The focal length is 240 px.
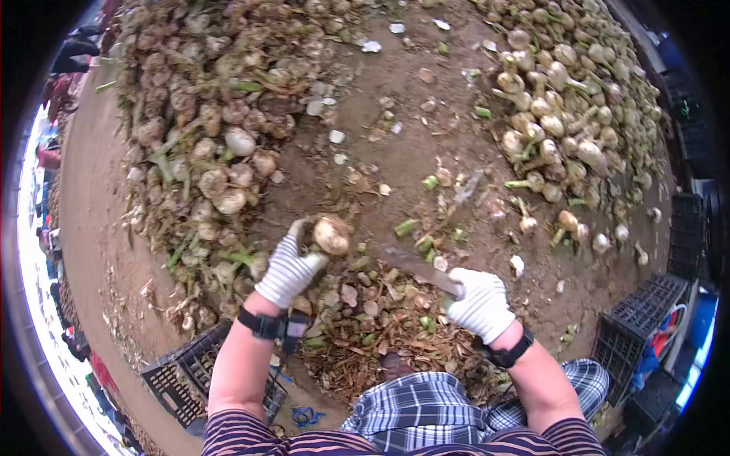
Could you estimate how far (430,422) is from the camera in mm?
155

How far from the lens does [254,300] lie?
0.28 m

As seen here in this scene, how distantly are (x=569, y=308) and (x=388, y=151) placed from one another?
617mm

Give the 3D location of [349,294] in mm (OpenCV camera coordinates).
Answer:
(-37, 124, 473)

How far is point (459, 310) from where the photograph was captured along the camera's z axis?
0.28 metres

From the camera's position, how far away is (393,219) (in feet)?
1.50

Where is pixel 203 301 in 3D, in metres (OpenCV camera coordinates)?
(-0.496, 0.202, 0.566)

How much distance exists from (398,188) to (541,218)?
0.34 m

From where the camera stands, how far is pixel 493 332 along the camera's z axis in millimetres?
257

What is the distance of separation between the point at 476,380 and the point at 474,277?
1.134 ft

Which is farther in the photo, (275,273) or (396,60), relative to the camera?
(396,60)

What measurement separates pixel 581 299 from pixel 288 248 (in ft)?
2.39

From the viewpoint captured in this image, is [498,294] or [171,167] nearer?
[498,294]

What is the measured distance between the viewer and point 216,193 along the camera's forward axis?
0.34 m

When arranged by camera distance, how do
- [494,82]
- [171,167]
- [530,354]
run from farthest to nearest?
[494,82] → [171,167] → [530,354]

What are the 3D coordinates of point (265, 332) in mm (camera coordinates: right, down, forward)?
(-138, 132, 275)

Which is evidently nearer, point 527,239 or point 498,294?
point 498,294

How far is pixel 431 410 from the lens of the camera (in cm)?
16.9

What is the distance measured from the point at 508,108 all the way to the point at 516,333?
464 millimetres

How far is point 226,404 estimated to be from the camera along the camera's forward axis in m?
0.20

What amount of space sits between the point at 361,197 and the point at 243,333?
0.32 metres

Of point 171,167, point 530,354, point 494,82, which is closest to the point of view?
point 530,354

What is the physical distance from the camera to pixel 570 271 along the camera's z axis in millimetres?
431
